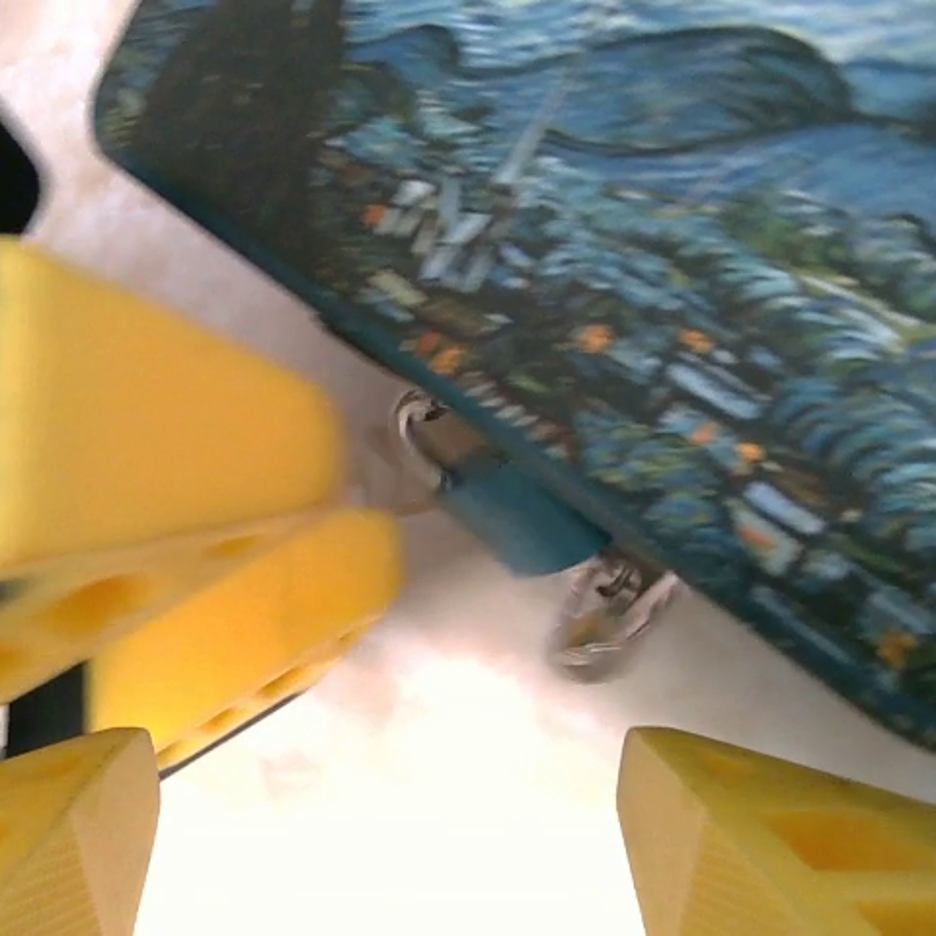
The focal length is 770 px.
[request] The silvery key @ (609,605) doesn't move. Which direction in the frame, up or down, does the box @ (697,254) have to travel to reach it?
[reply] down
[request] To get the box @ (697,254) over to the silvery key @ (609,605), would it have to move closer to the camera or farther from the camera?
[reply] farther
[request] Which horizontal side of the box @ (697,254) does the robot's hand occupy in the photo?
[reply] left
[request] If the gripper wants to steer clear of the silvery key @ (609,605), which way should it move laterally?
[reply] left
